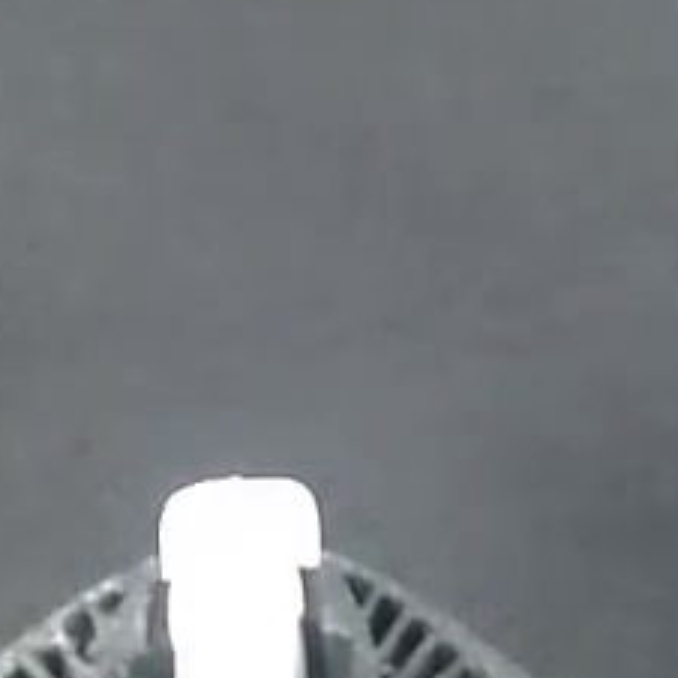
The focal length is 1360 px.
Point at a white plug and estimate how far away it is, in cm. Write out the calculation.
Position in the image: (238, 550)
Edges: (166, 619), (301, 619)
Size in the image = 301 - 166 = 135 px
Real size ≈ 1.2 cm
Depth = focal length · real size / size in the image = 1360 · 1.2 / 135 = 12.1 cm
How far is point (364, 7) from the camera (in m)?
0.27
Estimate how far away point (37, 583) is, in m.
0.23
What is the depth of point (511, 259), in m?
0.25
